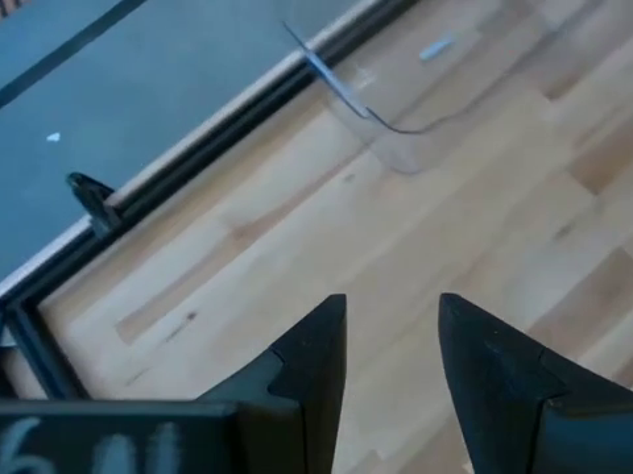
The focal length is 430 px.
The camera sees the point at (90,275) at a depth of 0.442 m.
The camera sees the point at (367,221) at a depth of 0.402 m.
The camera sees the point at (212,125) at a depth of 0.439 m.
The camera sees the point at (189,54) at a depth of 1.573 m.
The camera sees the point at (526,182) at a depth of 0.382 m.
The camera sees the point at (23,292) at a depth of 0.431 m.
Along the camera's viewing axis, the point at (323,96) is 0.444 m out.
The straight-line distance between the point at (23,292) and the point at (189,54) is 1.353 m.
